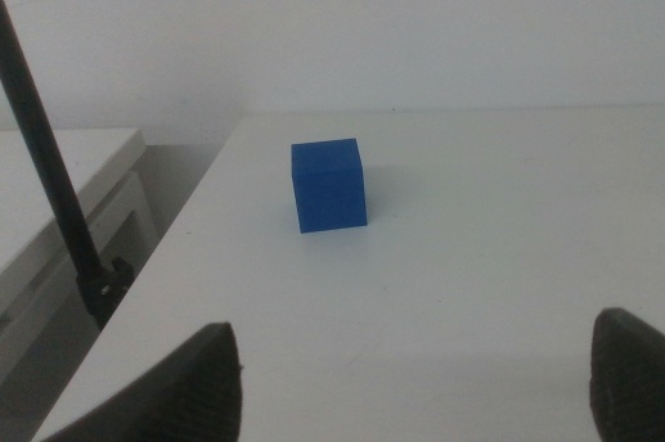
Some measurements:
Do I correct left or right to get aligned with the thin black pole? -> left
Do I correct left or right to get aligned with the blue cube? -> left
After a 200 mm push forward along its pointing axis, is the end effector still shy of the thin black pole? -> yes
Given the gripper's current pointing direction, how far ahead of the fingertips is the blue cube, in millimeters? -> 307 mm
